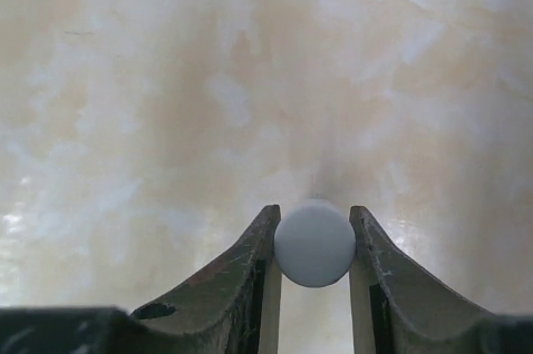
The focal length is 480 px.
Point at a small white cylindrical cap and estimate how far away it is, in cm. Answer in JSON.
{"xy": [312, 232], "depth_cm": 11.2}
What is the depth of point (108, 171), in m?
0.21
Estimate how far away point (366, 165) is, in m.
0.21
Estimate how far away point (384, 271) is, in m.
0.09
